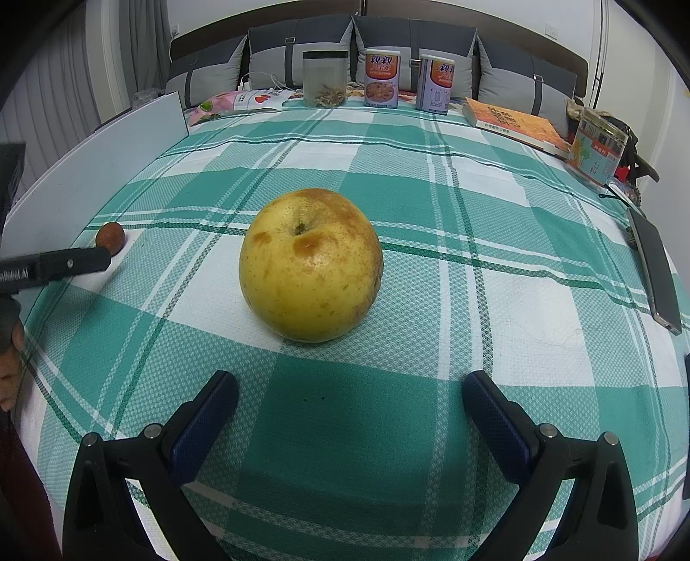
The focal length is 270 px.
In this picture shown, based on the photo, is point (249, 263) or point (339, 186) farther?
point (339, 186)

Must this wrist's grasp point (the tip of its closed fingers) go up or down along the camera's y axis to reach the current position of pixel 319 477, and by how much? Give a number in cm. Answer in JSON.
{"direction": "down", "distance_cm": 3.3}

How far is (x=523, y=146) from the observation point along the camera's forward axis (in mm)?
326

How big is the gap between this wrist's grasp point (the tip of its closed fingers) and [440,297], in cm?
6.0

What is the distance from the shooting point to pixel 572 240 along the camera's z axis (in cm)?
17.2

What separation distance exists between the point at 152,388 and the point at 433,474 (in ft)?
0.45

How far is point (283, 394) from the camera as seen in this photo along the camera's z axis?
10.6cm

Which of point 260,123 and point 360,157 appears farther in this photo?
point 260,123

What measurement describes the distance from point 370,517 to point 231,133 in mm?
461

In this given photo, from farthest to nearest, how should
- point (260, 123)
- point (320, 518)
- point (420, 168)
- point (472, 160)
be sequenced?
point (260, 123) → point (472, 160) → point (420, 168) → point (320, 518)

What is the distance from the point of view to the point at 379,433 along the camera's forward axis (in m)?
0.10

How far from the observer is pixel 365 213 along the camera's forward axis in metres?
0.18

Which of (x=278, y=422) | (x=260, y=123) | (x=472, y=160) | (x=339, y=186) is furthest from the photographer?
(x=260, y=123)

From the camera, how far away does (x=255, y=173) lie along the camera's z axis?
22.7 cm

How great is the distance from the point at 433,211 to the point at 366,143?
147 millimetres

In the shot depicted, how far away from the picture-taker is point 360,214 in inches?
4.23

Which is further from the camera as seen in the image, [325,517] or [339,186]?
[339,186]

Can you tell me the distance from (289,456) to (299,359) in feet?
0.14

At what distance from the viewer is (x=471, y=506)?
0.07 m

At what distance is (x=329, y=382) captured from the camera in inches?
4.31

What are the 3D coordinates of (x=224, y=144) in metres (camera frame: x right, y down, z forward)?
(-0.170, -0.208, 0.291)

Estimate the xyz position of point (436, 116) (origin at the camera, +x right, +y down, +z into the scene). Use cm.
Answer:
(15.6, -32.2, 37.6)

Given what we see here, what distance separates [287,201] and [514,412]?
0.12 meters

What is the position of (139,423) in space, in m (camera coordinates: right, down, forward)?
(-0.104, 0.063, 0.090)

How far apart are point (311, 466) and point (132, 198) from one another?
341mm

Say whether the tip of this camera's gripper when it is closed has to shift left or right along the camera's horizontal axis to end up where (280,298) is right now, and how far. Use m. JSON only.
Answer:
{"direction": "left", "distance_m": 0.025}

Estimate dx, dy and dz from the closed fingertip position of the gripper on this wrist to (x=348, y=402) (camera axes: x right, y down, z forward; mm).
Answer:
(-1, 7, -25)
